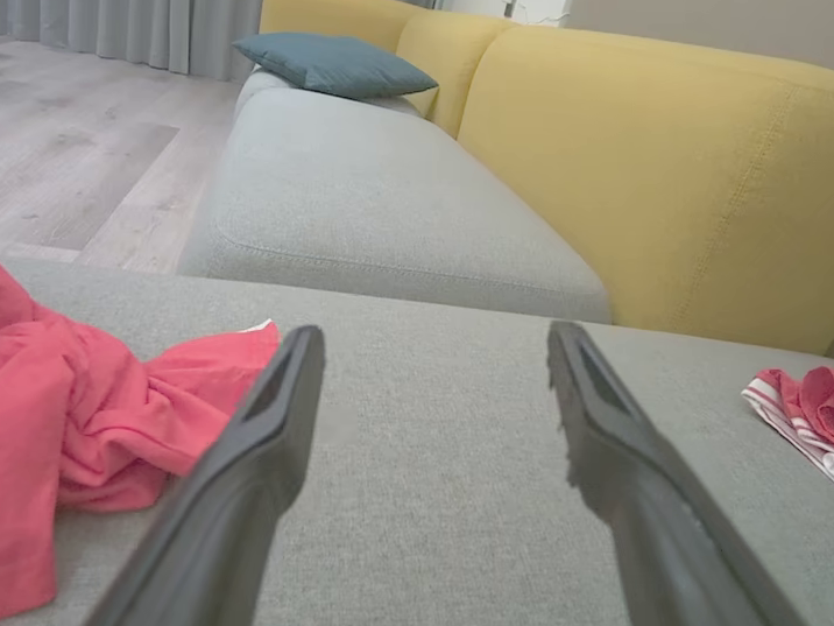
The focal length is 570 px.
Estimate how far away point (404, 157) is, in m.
1.036
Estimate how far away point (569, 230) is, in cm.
99.5
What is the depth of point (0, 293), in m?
0.289
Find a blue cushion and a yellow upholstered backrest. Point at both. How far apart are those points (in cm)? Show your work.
Blue cushion: pixel (341, 67), depth ≈ 164.4 cm
Yellow upholstered backrest: pixel (714, 166), depth ≈ 70.0 cm
Offset in the image plane ≈ 79.0 cm
Depth offset = 164.4 − 70.0 = 94.4 cm
Straight-line distance = √(offset in the image plane² + depth offset²) = √(79.0² + 94.4²) = 123.1 cm
